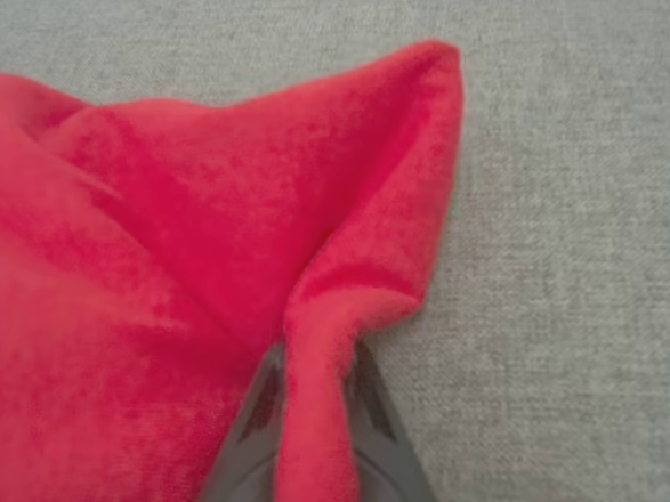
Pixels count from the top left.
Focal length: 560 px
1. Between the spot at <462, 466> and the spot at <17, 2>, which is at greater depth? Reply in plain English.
I'd go with the spot at <17, 2>.
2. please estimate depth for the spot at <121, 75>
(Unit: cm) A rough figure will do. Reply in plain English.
About 17 centimetres from the camera.
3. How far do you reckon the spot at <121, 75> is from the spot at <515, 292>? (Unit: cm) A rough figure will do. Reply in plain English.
Just about 13 centimetres.
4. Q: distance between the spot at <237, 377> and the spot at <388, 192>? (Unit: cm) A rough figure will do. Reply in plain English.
roughly 4 centimetres
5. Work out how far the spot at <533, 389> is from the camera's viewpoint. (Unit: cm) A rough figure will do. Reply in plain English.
It's 9 centimetres away.
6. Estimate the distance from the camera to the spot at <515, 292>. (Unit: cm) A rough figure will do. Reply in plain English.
The spot at <515, 292> sits about 10 centimetres away.
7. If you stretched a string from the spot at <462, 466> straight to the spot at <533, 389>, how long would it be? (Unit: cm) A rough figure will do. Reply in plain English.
~2 centimetres
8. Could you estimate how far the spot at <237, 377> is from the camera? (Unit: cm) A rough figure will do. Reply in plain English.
9 centimetres from the camera.
